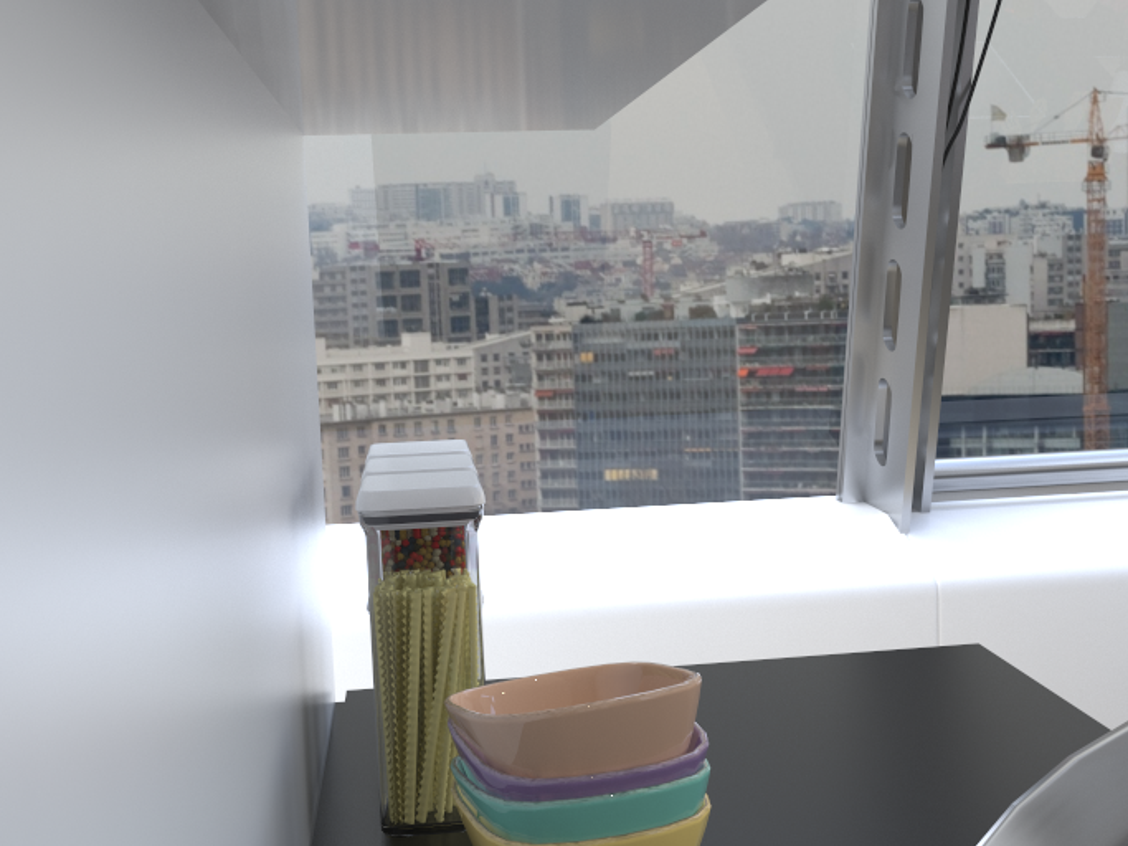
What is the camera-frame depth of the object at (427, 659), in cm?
146.9
